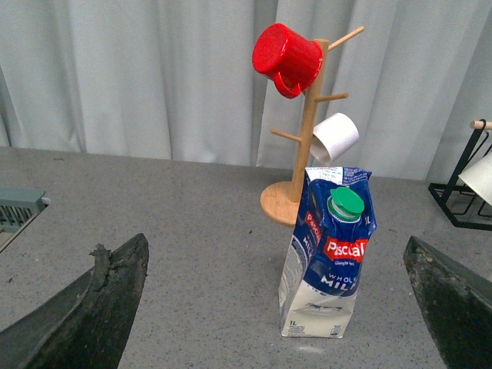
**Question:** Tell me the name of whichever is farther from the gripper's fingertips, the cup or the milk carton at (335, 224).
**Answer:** The cup.

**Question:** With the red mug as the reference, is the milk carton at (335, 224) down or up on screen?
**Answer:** Down.

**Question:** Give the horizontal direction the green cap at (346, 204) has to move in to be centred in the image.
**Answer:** Left.

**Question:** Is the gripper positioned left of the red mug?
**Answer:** Yes.

